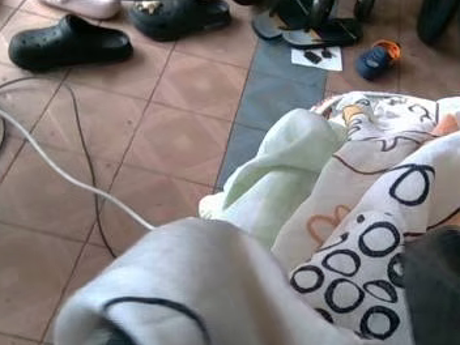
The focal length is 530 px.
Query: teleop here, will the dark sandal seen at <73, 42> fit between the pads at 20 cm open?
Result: Yep.
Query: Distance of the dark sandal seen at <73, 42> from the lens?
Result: Around 115.4 cm.
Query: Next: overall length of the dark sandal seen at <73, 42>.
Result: Around 24.6 cm.
